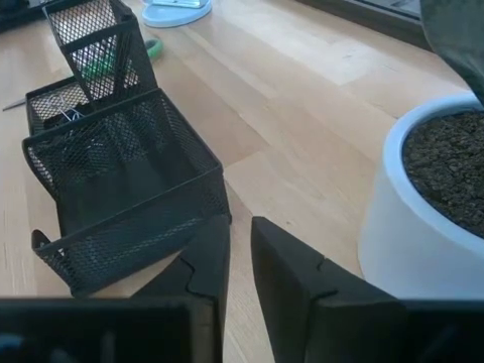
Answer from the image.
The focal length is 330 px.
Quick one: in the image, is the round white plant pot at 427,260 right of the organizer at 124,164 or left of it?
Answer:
right
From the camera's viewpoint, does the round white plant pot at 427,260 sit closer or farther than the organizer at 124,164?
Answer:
closer
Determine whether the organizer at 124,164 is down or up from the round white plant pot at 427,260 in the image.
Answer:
up
